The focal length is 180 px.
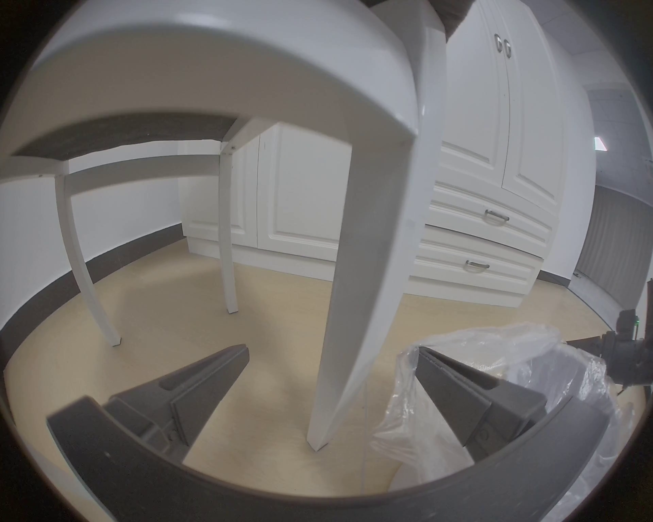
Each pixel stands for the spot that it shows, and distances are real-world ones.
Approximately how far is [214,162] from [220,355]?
34.4 centimetres

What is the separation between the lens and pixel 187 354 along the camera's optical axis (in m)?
0.28

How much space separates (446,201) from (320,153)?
0.40 m

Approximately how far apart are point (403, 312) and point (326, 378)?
19.67 inches

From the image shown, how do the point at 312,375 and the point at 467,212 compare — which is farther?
the point at 467,212

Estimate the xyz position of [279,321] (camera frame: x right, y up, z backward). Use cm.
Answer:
(-12.0, -15.4, -43.3)

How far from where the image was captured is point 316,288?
23.65 inches

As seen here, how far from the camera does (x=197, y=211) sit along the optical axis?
1.965 ft

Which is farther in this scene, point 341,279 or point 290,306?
point 290,306

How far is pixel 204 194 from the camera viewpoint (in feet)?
1.85

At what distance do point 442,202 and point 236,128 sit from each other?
542 millimetres

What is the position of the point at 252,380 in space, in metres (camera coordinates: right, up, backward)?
(-0.135, -0.220, -0.274)

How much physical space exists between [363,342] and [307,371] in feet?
1.00

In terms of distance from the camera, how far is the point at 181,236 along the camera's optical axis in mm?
824

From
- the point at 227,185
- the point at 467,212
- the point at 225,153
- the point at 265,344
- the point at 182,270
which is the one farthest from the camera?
the point at 182,270

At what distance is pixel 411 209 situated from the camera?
0.05 metres

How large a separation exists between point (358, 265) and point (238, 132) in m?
0.23

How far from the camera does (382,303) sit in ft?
0.21

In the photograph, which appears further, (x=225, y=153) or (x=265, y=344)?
(x=265, y=344)

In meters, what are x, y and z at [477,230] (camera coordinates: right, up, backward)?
(0.497, 0.104, -0.461)

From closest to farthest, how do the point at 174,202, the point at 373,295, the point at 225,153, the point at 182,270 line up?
the point at 373,295 → the point at 225,153 → the point at 182,270 → the point at 174,202

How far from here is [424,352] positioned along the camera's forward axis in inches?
3.06

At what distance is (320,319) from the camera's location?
45.9 centimetres
